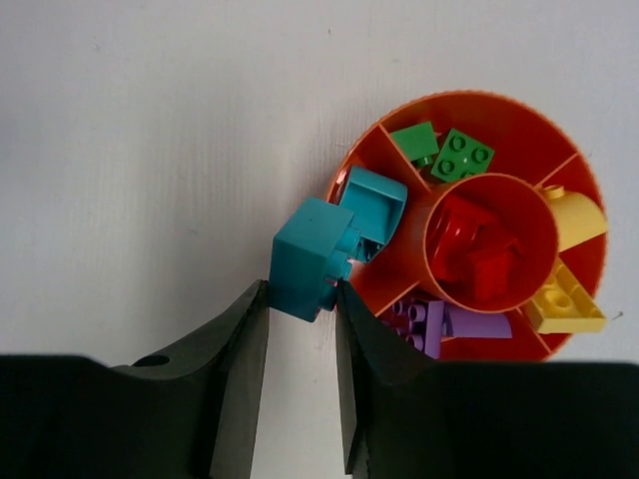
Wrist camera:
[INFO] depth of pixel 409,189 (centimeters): 20.4
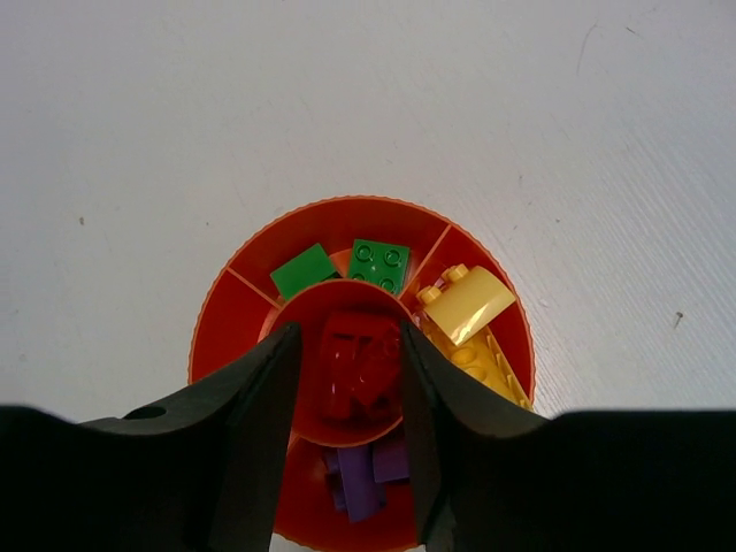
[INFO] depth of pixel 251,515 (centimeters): 8.9
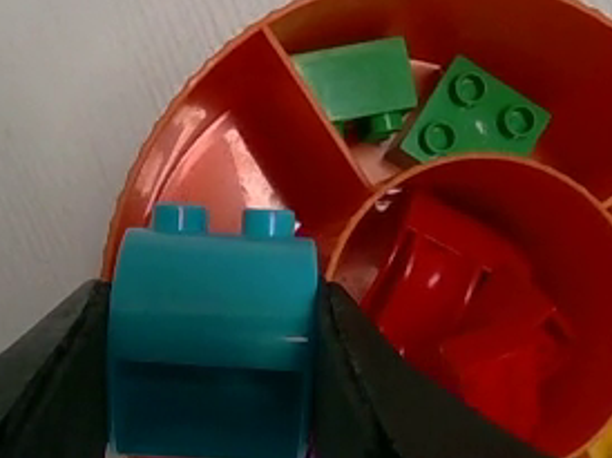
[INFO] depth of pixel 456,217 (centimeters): 19.5
